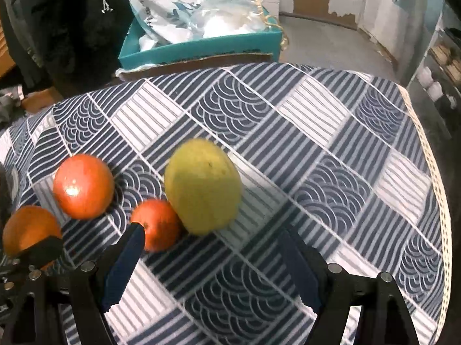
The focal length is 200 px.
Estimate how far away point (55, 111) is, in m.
0.246
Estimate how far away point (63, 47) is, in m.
0.366
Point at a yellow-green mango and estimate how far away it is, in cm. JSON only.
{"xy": [203, 185], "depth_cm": 14.0}
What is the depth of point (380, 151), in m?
0.176
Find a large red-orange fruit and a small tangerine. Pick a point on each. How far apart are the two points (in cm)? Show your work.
Large red-orange fruit: at (83, 189), depth ≈ 15.6 cm
Small tangerine: at (158, 224), depth ≈ 15.0 cm
Offset across the image ≈ 7.8 cm
Depth offset = 15.6 − 15.0 = 0.6 cm
Total distance = √(offset across the image² + depth offset²) = √(7.8² + 0.6²) = 7.8 cm
